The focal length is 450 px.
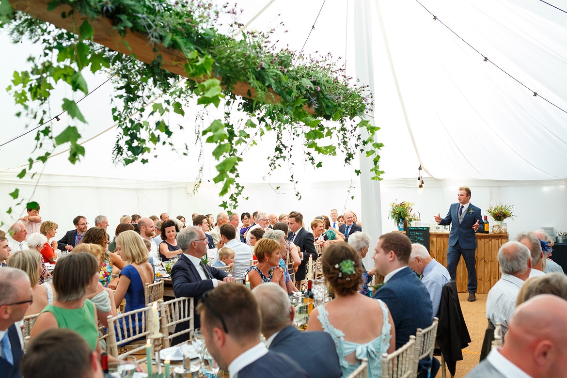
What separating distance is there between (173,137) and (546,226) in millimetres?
8837

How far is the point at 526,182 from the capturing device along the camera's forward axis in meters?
10.8

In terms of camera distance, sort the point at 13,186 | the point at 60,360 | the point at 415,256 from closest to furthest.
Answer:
the point at 60,360 < the point at 415,256 < the point at 13,186

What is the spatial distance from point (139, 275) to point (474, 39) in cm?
522

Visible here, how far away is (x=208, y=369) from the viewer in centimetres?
252

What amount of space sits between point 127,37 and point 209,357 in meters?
1.75

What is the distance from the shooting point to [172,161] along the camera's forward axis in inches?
419

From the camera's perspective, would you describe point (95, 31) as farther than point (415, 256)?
No

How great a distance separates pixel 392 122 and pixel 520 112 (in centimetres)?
260

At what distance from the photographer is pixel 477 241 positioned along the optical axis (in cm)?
899

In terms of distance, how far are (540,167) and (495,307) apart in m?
7.03

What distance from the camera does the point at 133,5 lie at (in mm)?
1971

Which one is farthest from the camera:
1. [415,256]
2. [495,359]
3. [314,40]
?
[314,40]

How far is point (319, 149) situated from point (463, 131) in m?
5.83

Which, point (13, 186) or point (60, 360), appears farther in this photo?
point (13, 186)

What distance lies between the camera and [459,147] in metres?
9.04

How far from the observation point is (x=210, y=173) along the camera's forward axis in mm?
11852

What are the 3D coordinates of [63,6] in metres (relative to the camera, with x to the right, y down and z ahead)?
(-0.87, -0.72, 1.78)

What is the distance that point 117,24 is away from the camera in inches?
77.0

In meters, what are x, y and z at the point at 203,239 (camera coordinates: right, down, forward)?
(-0.75, 0.47, 4.24)

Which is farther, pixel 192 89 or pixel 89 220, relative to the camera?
pixel 89 220

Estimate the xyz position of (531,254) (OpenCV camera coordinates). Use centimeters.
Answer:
(230, 61, 419)

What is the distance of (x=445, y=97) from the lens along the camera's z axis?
761 cm
